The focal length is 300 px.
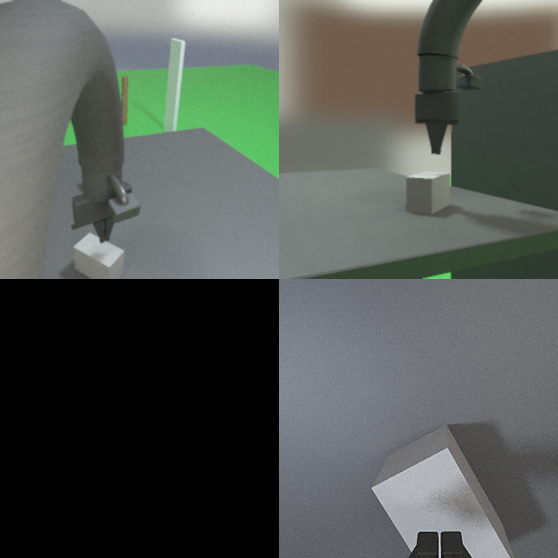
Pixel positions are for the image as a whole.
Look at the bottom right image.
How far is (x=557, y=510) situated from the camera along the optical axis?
0.230 metres

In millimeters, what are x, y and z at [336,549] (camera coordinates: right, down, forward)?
(-67, 107, 252)

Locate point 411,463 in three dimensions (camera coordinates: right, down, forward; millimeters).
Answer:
(-4, 26, 175)

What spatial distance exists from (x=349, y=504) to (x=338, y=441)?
52 mm

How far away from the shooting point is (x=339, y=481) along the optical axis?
24.0 centimetres

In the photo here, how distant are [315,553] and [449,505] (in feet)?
0.475

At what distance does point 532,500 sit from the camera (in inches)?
9.07

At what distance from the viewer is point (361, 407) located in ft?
0.744

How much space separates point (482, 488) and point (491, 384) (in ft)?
0.259

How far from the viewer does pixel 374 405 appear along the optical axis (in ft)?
0.741

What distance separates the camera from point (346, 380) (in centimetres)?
22.4

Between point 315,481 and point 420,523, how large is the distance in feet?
0.346

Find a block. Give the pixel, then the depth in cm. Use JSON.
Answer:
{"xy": [439, 496], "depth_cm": 17.1}

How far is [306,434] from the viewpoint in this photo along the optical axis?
23.4 cm

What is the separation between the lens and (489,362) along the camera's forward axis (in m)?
0.213
